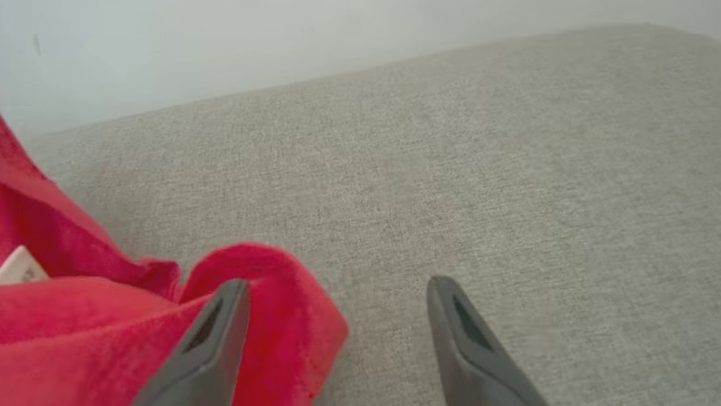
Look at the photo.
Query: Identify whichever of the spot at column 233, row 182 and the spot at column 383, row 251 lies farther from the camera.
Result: the spot at column 233, row 182
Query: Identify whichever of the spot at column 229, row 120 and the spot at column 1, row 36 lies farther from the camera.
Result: the spot at column 1, row 36
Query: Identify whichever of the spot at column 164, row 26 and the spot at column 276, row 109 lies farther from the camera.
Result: the spot at column 164, row 26
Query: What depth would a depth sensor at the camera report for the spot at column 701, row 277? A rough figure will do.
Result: 0.19 meters
